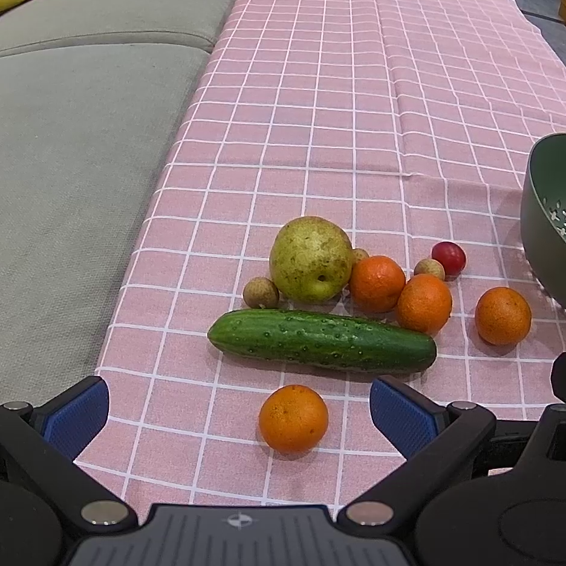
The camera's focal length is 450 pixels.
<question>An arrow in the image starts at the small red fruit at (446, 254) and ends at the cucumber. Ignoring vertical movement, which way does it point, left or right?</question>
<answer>left</answer>
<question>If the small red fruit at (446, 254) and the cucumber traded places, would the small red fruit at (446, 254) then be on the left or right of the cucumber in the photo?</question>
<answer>left</answer>
